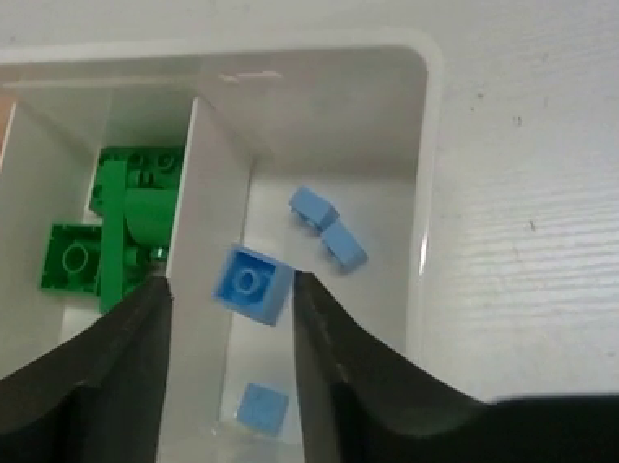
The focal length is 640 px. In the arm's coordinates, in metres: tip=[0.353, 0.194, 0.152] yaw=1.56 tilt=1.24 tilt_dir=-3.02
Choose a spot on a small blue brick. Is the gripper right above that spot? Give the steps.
Small blue brick: pixel (255, 281)
Spot straight below the gripper: (355, 350)
Gap right in the picture ≈ -0.014 m
Gap up in the picture ≈ 0.014 m
Picture right, in the arm's axes = (cos(yaw), sin(yaw)) = (cos(1.56), sin(1.56)) = (0.011, 1.000)
Picture up, in the arm's axes = (-sin(yaw), cos(yaw)) = (-1.000, 0.011)
Move = gap right * picture right + gap up * picture up = -0.014 * (0.011, 1.000) + 0.014 * (-1.000, 0.011) = (-0.014, -0.014) m
Goal = tip + move = (0.353, 0.194) + (-0.014, -0.014) = (0.339, 0.180) m
Distance to move = sqrt((-0.014)^2 + (-0.014)^2) = 0.01980 m
Lined up (within 0.02 m)? 0.01980 < 0.02, so yes
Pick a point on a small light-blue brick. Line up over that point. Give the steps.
Small light-blue brick: pixel (309, 205)
Spot straight below the gripper: (355, 350)
Gap right in the picture ≈ -0.010 m
Gap up in the picture ≈ 0.056 m
Picture right, in the arm's axes = (cos(yaw), sin(yaw)) = (cos(1.56), sin(1.56)) = (0.011, 1.000)
Picture up, in the arm's axes = (-sin(yaw), cos(yaw)) = (-1.000, 0.011)
Move = gap right * picture right + gap up * picture up = -0.010 * (0.011, 1.000) + 0.056 * (-1.000, 0.011) = (-0.056, -0.009) m
Goal = tip + move = (0.353, 0.194) + (-0.056, -0.009) = (0.297, 0.185) m
Distance to move = sqrt((-0.056)^2 + (-0.009)^2) = 0.057 m
Lined up already (within 0.02 m)? 0.057 >= 0.02, so no
